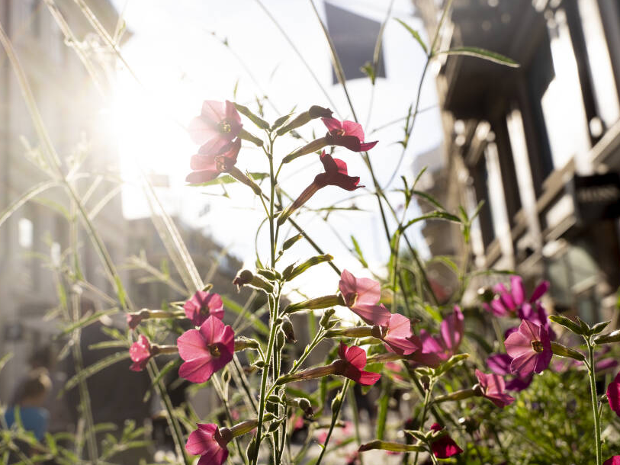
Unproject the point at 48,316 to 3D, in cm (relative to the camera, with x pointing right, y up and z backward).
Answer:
(-59, -19, -163)

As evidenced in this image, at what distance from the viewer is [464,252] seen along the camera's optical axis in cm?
112

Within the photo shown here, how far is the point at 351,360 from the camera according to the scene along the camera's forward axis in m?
0.63

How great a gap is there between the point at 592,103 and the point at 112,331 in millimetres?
7922

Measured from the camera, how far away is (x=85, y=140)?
1.32 metres

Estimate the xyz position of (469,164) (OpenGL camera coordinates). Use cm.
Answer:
(323, 139, -1517)

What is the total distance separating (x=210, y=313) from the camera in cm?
61

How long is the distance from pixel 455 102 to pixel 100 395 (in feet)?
32.9

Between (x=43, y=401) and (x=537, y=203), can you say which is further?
(x=537, y=203)

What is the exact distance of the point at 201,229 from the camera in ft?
4.61

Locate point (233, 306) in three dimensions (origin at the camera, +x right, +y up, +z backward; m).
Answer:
(-0.11, -0.10, -1.01)

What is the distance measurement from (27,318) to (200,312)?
688 inches

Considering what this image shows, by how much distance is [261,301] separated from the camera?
130 cm

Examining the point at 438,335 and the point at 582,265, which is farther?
the point at 582,265

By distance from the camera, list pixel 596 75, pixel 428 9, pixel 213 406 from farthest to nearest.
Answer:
pixel 428 9 > pixel 596 75 > pixel 213 406

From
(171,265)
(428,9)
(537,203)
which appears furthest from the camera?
(428,9)

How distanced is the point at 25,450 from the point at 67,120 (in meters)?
18.7

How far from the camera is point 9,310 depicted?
52.0 ft

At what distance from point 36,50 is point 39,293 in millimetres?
6271

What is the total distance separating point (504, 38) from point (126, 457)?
8882mm

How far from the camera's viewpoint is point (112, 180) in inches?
42.0

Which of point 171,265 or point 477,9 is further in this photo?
point 477,9

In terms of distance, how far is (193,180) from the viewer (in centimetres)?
65
